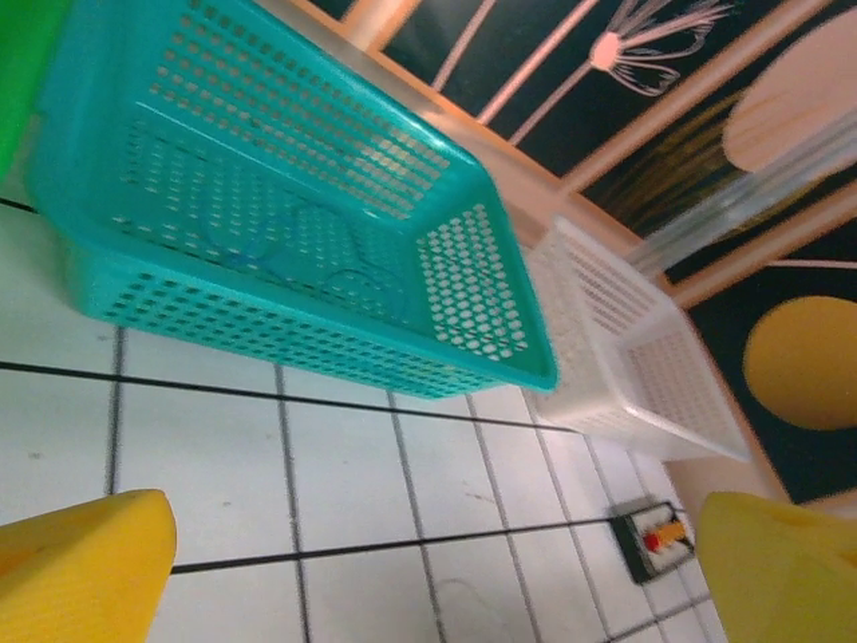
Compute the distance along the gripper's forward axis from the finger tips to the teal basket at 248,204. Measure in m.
Around 0.351 metres to go.
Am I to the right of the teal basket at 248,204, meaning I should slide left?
Yes.
